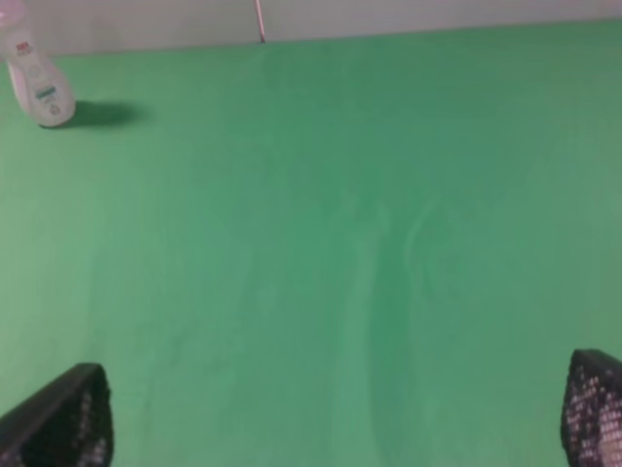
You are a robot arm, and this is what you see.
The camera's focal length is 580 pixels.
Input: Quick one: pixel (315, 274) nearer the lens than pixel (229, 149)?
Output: yes
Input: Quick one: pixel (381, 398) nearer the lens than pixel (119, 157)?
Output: yes
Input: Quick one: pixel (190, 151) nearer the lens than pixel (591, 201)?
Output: no
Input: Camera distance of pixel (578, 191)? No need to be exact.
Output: 48 cm
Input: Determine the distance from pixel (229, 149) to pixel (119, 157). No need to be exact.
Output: 10 cm
